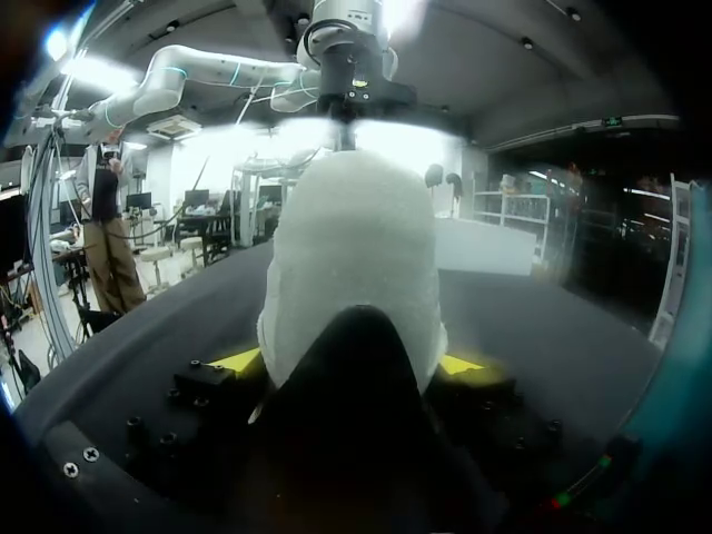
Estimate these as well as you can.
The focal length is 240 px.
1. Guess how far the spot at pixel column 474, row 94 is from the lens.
270.5 cm
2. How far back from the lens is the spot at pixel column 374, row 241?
7.2 cm
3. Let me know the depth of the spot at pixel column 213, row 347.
14.8 cm
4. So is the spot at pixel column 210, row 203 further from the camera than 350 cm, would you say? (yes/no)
yes
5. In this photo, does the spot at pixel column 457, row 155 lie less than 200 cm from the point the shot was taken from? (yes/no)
no
